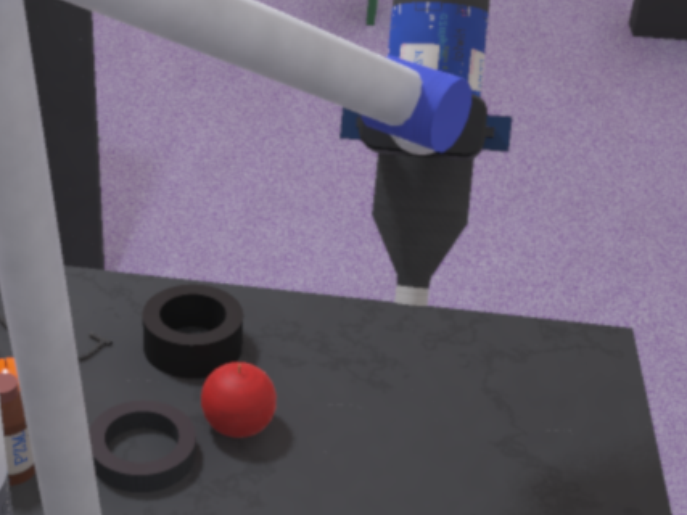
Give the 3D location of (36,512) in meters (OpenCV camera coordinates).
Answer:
(-0.295, 0.246, 1.103)

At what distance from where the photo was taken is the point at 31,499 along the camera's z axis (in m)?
1.116

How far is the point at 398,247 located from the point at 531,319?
403 mm

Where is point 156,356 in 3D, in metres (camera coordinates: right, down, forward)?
(-0.206, 0.110, 1.284)

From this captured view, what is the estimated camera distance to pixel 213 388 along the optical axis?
118.2cm

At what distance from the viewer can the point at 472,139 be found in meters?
0.949

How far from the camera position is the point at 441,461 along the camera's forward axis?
3.979ft

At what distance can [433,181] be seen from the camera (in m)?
1.052

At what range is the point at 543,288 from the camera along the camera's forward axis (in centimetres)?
289.2

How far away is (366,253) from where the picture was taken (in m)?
2.966

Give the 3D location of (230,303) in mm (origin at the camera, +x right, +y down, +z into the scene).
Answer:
(-128, 53, 1328)

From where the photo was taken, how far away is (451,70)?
105.1 centimetres

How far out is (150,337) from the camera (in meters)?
1.279
